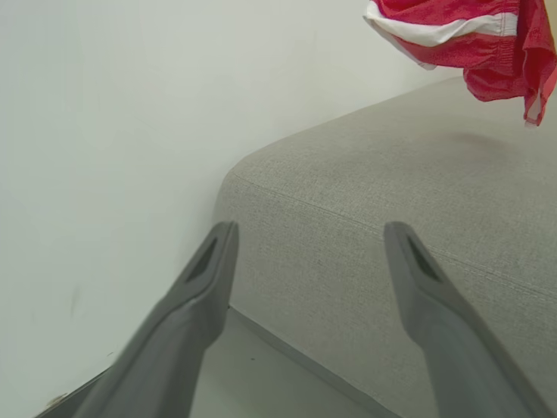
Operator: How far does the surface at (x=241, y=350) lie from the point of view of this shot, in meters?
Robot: 0.658 m
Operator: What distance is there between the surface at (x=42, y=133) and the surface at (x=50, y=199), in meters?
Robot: 0.077 m
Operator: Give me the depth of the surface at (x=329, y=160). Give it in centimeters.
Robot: 48.2 cm
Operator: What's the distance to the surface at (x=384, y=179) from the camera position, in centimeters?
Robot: 42.7 cm
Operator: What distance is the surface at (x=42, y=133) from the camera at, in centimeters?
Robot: 41.2 cm
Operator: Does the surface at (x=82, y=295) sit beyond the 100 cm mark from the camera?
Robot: No
